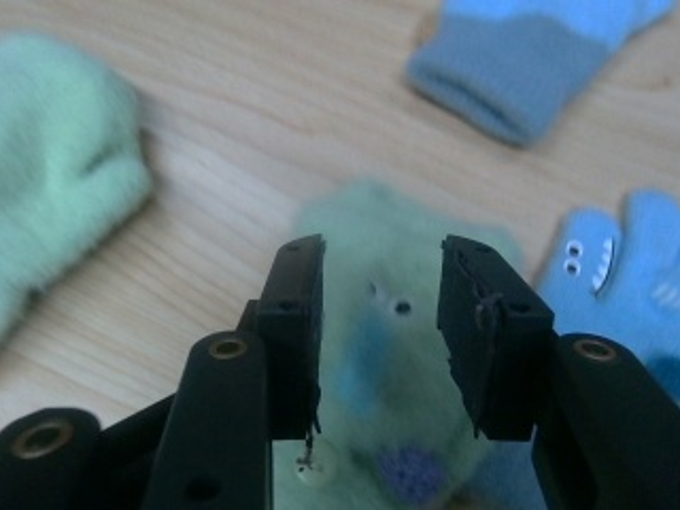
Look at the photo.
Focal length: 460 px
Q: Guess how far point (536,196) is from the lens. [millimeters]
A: About 170 mm.
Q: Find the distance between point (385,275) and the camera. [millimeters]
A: About 109 mm.
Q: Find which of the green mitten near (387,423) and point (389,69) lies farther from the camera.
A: Point (389,69).
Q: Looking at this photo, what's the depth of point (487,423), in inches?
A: About 2.8 in.
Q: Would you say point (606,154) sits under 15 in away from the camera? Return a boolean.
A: True
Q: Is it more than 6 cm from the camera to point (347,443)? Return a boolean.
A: True
